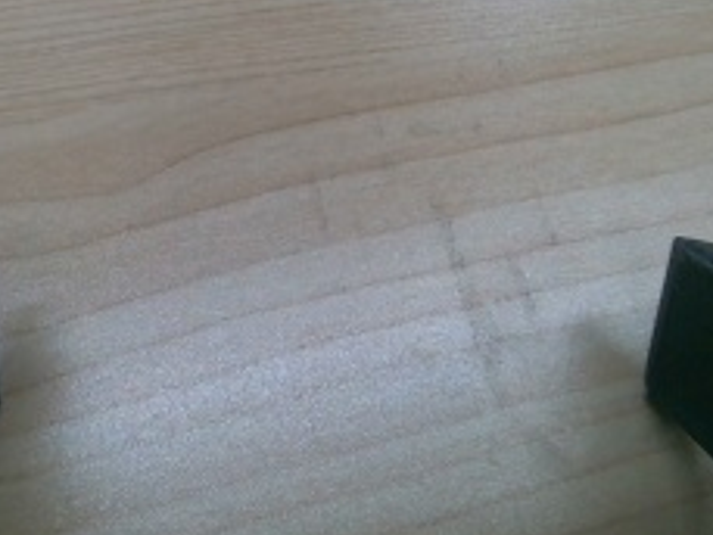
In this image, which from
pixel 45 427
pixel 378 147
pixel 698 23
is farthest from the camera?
pixel 698 23

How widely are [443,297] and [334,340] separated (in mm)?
18

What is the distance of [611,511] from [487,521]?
1.7cm

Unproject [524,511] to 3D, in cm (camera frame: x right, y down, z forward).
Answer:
(2.2, 3.2, 9.6)

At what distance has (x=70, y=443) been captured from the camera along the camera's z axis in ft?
0.293

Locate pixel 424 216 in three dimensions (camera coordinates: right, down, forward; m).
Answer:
(0.011, -0.008, 0.111)

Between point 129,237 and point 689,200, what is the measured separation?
0.299 feet

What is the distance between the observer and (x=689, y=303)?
0.086 meters

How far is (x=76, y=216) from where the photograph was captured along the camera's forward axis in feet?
0.335

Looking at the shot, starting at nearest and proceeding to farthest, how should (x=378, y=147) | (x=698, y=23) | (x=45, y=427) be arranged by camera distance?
(x=45, y=427)
(x=378, y=147)
(x=698, y=23)

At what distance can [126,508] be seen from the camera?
88 millimetres

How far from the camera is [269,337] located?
3.92 inches

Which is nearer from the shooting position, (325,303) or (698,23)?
(325,303)

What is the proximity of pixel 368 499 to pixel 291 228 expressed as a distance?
41mm

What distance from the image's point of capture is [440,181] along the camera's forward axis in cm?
11.4

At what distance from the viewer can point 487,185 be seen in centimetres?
11.5

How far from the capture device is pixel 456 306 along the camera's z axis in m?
0.106

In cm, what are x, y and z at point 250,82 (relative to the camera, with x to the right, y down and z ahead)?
(-1.9, -3.3, 11.7)

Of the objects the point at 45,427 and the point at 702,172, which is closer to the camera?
the point at 45,427

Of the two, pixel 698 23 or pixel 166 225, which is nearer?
pixel 166 225

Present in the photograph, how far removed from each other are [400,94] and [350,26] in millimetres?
18

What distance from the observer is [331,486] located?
3.67 inches
